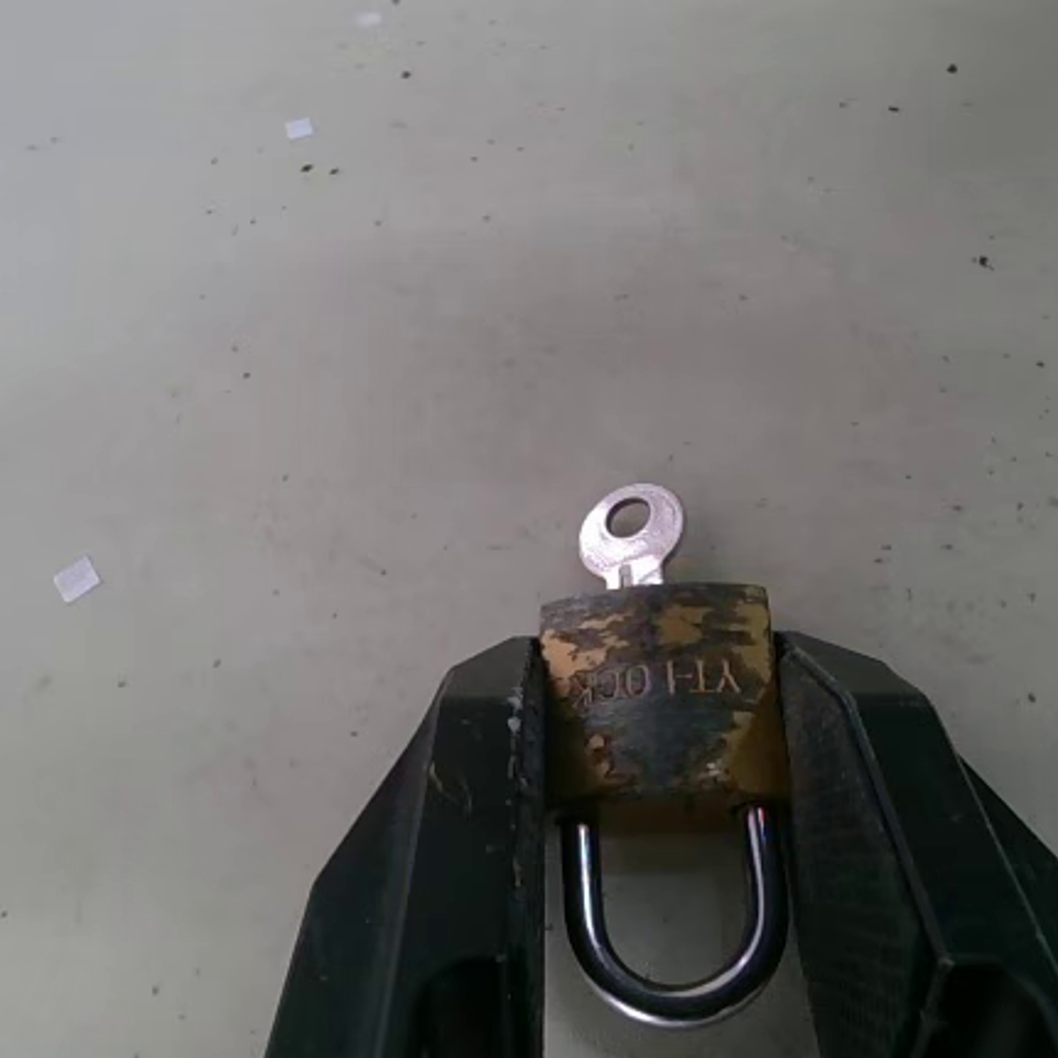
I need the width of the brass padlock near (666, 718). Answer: 21 millimeters.
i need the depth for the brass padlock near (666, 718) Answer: 87 millimeters.
